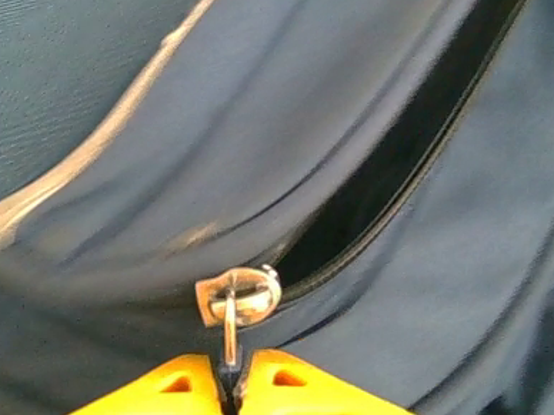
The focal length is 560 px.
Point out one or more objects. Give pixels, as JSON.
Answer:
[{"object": "dark slit", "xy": [416, 146]}]

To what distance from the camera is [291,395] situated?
7.6 centimetres

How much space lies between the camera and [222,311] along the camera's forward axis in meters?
0.087

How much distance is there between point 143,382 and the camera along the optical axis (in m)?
0.080

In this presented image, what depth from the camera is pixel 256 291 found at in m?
0.091

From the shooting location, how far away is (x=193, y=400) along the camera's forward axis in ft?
0.246

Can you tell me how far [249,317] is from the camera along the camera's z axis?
0.295 ft

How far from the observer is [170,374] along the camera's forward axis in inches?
3.23
